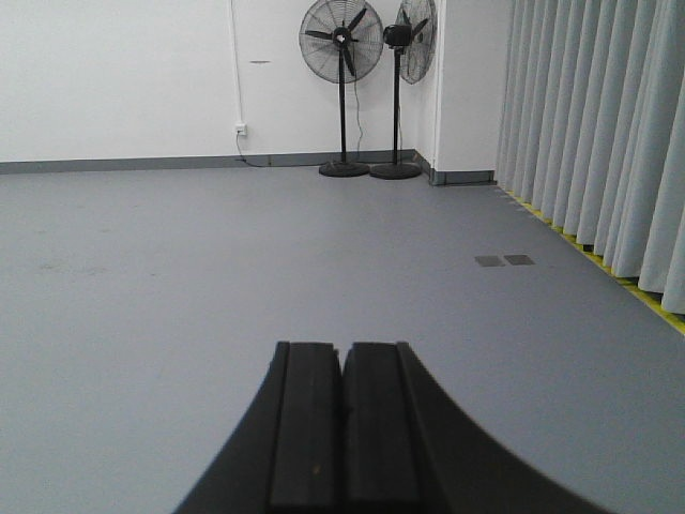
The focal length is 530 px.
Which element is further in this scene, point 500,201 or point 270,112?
point 270,112

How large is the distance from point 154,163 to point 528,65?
2809 millimetres

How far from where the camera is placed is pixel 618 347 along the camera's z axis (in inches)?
68.80

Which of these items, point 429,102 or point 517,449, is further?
point 429,102

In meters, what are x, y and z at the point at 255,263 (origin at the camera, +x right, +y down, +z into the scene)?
(-0.407, 0.111, 2.460)

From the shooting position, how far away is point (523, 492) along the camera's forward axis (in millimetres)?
82

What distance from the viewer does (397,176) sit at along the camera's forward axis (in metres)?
3.80

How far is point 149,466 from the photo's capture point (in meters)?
1.32

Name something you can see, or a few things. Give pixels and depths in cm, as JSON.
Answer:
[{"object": "long grey curtain", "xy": [599, 129], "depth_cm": 221.8}, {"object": "yellow floor strip", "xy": [630, 287], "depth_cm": 213.7}]

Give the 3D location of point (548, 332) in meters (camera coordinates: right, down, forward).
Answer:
(0.710, 0.319, 1.844)

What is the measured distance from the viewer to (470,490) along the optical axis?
0.270 ft

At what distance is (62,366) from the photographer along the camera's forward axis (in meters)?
1.72

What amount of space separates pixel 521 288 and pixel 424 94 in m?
2.06

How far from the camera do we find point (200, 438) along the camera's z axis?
1.40 meters

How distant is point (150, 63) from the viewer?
3920 millimetres

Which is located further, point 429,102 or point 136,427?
point 429,102

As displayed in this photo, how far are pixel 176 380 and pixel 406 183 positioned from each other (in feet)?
7.82

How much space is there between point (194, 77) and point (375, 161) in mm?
1502
